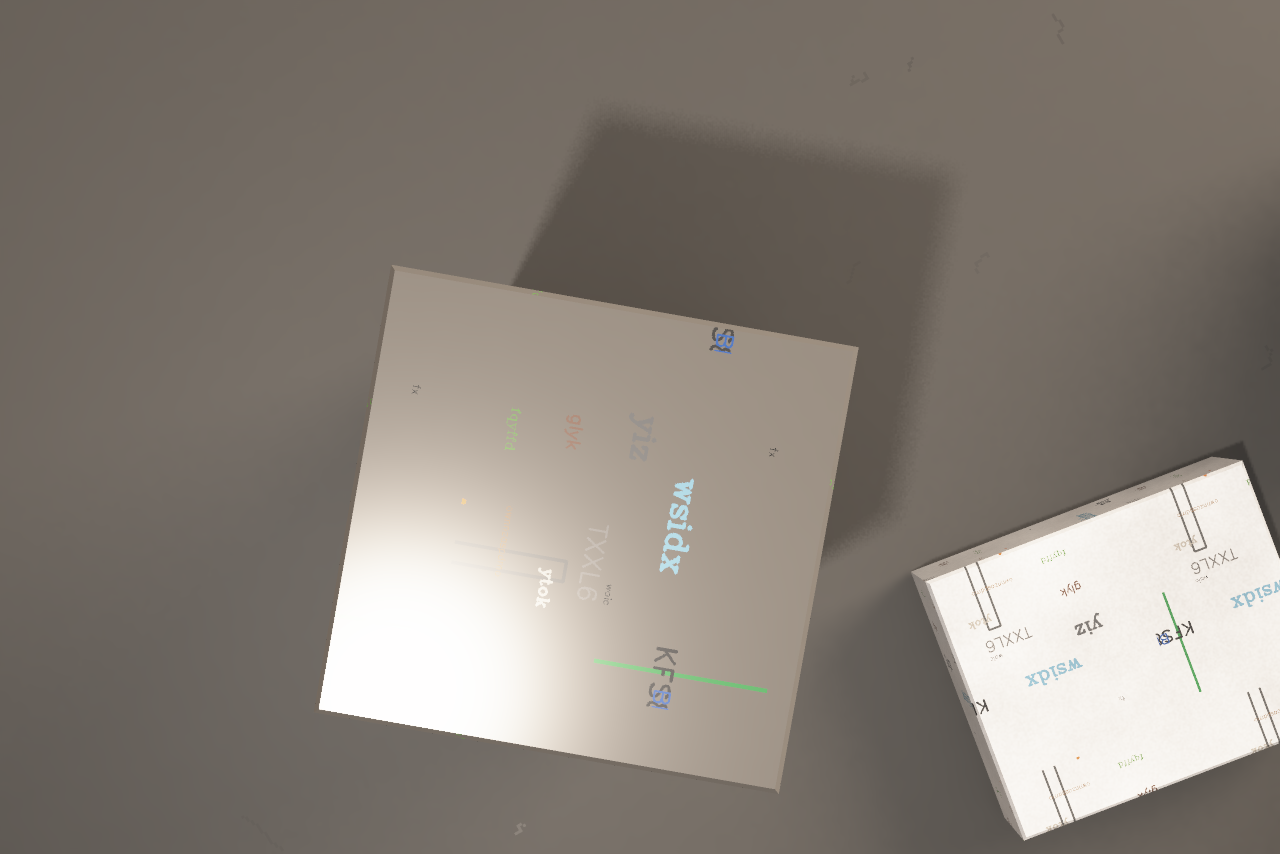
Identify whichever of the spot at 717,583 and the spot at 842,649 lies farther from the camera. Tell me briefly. Farther: the spot at 842,649
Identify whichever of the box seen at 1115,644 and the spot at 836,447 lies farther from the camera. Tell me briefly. Farther: the box seen at 1115,644
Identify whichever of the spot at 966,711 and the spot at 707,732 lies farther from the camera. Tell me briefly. Farther: the spot at 966,711
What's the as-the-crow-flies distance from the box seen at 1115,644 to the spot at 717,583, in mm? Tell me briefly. Approximately 215 millimeters.
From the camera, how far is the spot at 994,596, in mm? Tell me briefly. Roughly 475 millimeters.
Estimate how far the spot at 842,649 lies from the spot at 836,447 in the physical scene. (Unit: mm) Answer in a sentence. That's roughly 220 millimeters.
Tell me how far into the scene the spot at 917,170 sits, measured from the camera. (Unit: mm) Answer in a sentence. Its depth is about 499 millimeters.
